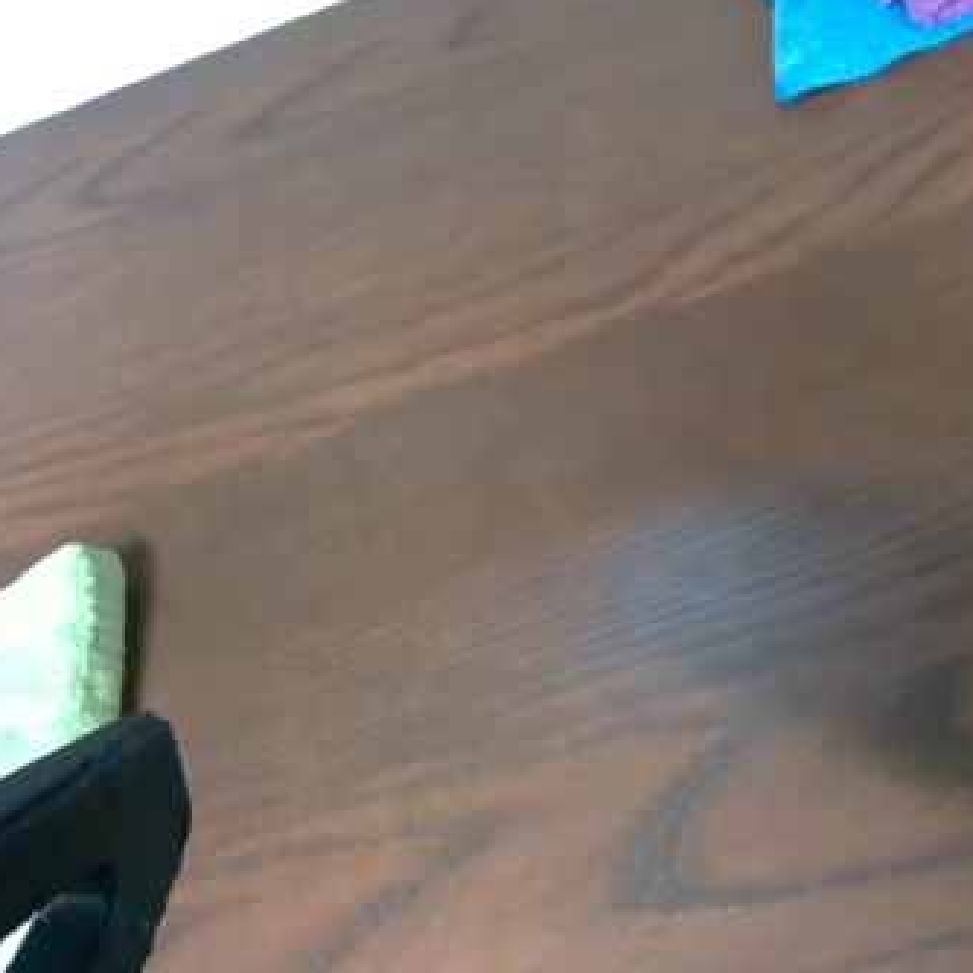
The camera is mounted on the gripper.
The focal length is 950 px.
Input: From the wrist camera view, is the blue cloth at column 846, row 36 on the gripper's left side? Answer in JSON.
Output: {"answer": false}
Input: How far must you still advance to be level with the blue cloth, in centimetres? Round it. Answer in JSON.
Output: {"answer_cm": 42}
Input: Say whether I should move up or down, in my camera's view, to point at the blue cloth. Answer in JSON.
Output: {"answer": "up"}
